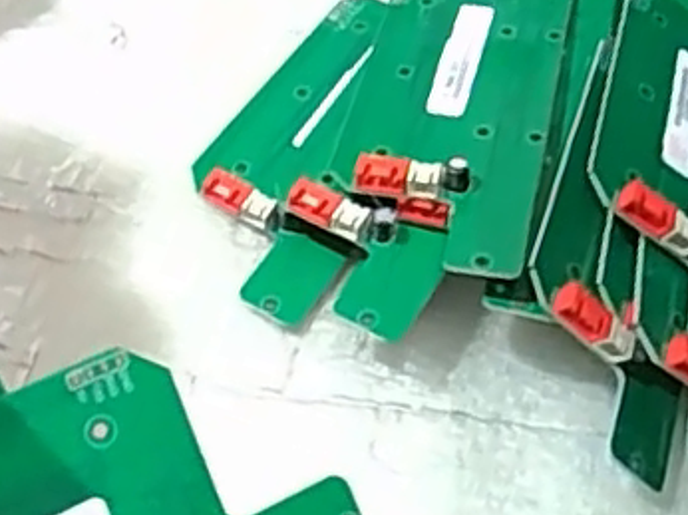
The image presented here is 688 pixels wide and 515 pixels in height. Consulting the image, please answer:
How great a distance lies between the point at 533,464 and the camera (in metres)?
0.284

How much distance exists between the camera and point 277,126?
33.4cm

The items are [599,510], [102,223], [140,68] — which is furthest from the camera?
[140,68]

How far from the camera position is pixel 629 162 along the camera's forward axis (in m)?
0.287

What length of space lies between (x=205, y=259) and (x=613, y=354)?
0.112m

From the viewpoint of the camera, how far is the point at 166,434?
0.198m

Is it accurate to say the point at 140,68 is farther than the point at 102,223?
Yes

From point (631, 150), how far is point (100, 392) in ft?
0.516

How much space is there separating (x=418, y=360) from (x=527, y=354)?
0.095 ft

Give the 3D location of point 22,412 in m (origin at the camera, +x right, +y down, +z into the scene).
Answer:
(-0.053, 0.025, 0.190)

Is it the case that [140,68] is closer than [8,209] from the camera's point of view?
No

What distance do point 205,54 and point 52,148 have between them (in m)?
0.059

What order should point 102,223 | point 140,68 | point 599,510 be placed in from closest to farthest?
point 599,510, point 102,223, point 140,68

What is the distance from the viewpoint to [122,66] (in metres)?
0.352

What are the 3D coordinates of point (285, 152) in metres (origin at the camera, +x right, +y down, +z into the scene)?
(-0.017, -0.031, 0.327)

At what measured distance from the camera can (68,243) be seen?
1.030 ft

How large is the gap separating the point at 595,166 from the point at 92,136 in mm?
149

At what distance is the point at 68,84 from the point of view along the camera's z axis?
34.4 cm

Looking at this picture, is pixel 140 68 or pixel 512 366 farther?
pixel 140 68

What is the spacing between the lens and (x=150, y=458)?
0.196 m

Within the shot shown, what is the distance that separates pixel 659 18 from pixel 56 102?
18.3cm

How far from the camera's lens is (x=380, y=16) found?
0.352 metres

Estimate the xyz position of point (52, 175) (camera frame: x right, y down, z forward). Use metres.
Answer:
(-0.084, -0.024, 0.323)
